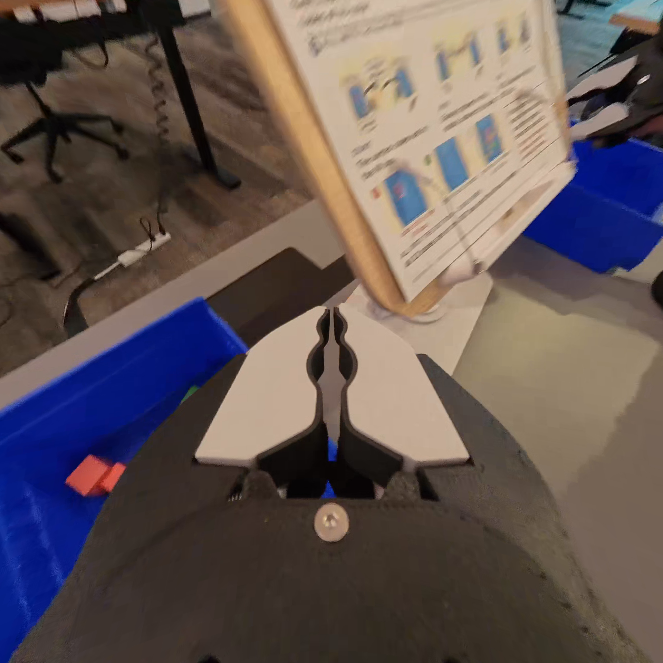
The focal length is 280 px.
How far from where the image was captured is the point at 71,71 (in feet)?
8.179

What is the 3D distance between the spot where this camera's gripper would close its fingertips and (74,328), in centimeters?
149.7

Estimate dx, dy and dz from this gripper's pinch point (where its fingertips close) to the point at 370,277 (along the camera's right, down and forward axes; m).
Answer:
(0.024, -0.024, 0.034)

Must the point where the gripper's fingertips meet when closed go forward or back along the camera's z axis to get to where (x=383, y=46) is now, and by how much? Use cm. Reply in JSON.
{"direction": "forward", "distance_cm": 2.2}

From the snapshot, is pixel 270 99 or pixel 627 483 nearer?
pixel 270 99

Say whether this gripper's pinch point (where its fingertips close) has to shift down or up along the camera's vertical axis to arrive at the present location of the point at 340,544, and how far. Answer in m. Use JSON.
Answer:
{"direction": "down", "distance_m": 0.046}

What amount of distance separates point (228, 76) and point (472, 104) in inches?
132.92

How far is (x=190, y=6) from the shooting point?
3.169 m

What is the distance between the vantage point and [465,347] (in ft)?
1.216

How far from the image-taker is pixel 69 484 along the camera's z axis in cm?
26.5

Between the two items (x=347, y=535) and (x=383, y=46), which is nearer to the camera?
(x=347, y=535)

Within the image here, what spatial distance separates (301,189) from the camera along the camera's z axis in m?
1.734

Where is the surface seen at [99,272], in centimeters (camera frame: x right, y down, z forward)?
(-111.5, -28.4, 133.5)

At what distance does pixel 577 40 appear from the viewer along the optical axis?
137.46 inches

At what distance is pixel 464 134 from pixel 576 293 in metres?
0.357

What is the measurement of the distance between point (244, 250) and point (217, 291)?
0.293 ft

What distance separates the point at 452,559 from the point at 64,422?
1.102 feet

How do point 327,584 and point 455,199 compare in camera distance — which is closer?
point 327,584

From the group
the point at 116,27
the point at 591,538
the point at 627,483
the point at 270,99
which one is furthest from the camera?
the point at 116,27

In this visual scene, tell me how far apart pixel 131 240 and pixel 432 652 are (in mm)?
1836

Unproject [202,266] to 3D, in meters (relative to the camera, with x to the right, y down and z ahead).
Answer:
(-0.198, -0.100, 0.429)

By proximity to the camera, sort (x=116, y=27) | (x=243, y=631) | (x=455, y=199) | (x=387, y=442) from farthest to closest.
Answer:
1. (x=116, y=27)
2. (x=455, y=199)
3. (x=387, y=442)
4. (x=243, y=631)

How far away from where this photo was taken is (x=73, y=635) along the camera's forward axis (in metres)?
0.038

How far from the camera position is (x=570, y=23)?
3.851 m

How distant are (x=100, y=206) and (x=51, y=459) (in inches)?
73.68

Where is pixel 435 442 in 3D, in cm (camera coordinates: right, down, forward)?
(2.5, 2.7, 6.6)

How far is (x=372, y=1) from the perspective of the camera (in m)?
0.158
